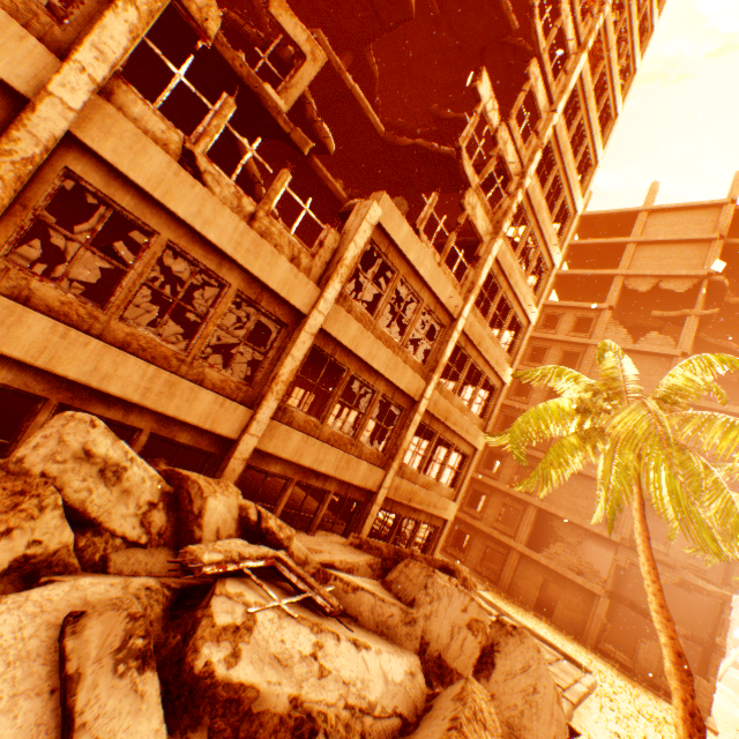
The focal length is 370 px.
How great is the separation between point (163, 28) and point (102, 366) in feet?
19.6

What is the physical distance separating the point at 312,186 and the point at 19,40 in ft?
34.7

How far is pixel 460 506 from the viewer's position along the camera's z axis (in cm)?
2791

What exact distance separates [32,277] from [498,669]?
9.44 meters

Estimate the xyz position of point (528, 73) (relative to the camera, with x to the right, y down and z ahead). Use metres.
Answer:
(5.37, -10.02, 12.50)

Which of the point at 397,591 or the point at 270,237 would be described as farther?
the point at 270,237

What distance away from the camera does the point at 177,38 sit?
6477 mm

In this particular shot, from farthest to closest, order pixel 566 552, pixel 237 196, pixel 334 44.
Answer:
pixel 566 552 > pixel 334 44 > pixel 237 196

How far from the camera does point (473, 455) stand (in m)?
15.0

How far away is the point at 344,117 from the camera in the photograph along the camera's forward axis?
583 inches

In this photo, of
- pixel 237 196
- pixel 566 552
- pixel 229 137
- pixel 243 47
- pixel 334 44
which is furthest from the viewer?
pixel 566 552

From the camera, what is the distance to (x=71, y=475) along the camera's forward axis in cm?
419

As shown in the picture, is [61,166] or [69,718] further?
[61,166]

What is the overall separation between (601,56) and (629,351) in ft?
58.1

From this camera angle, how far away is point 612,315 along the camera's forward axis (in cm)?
2902

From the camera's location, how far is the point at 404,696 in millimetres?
4172

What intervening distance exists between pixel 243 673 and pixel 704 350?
3502 centimetres

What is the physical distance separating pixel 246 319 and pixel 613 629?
111 ft

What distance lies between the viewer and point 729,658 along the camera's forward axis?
36812 mm

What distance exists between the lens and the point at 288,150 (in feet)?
44.5

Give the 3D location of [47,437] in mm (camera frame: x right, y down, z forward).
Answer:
(-3617, 760, 4156)

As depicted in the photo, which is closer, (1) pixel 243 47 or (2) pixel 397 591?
(2) pixel 397 591

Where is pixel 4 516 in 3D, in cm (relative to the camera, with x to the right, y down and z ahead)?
(-347, 140, 350)
